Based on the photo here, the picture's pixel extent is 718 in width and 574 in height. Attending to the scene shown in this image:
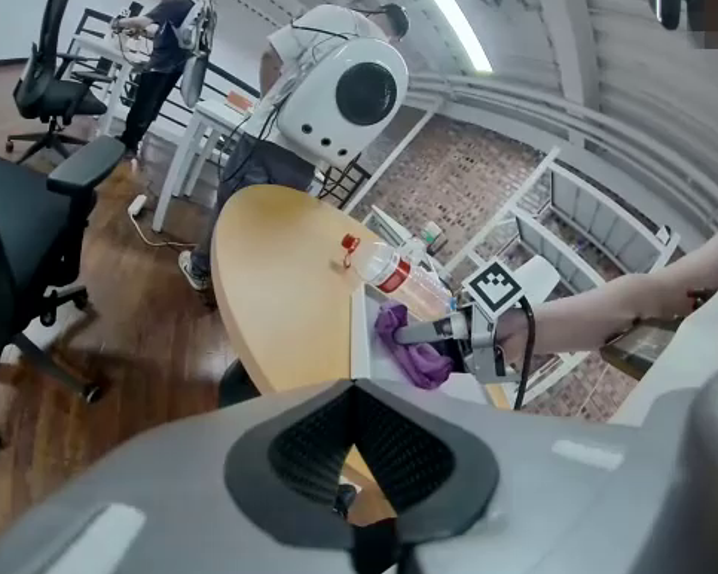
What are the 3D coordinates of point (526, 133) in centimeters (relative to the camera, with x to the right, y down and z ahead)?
(184.6, -162.1, 179.8)

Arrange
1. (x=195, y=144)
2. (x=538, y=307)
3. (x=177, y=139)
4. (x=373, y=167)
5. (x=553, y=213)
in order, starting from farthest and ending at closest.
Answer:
(x=373, y=167) > (x=177, y=139) > (x=553, y=213) > (x=195, y=144) > (x=538, y=307)

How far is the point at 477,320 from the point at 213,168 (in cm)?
275.3

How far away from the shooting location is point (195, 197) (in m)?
1.445

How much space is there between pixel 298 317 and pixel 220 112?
1.222 m

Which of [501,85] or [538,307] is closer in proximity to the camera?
[538,307]

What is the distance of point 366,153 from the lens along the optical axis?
3313 millimetres

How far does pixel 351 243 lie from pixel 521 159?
2479mm

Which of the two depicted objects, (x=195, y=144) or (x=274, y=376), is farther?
(x=195, y=144)

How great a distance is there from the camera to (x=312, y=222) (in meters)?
0.574

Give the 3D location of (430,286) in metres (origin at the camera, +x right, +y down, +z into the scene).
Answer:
(0.179, -0.001, 0.553)

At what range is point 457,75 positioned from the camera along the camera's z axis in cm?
198.7

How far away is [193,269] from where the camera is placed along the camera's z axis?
0.950 metres

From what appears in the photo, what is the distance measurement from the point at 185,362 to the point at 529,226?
6.342ft

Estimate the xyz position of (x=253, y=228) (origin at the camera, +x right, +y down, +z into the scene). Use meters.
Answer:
(-0.178, -0.098, 0.347)

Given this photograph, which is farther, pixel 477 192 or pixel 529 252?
pixel 477 192

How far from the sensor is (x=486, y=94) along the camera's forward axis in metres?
1.836

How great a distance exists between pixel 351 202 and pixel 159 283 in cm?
278.6

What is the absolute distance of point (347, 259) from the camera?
1.641 feet

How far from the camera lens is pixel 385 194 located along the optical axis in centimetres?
290.8

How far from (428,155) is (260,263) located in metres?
3.019

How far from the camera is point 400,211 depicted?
268.9 cm

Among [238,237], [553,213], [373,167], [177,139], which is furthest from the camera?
[373,167]
